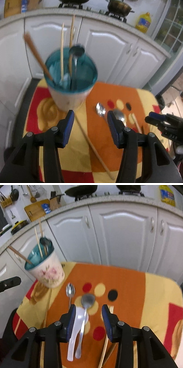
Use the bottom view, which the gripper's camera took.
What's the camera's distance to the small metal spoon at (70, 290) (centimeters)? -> 25.1 centimetres
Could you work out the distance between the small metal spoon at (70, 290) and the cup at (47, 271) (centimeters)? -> 9.2 centimetres
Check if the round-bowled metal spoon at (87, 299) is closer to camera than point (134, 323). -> No
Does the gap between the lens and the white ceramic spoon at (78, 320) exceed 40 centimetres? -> No
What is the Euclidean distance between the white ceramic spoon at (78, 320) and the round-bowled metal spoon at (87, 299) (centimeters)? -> 6.2 centimetres
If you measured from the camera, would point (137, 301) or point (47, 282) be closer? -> Point (137, 301)
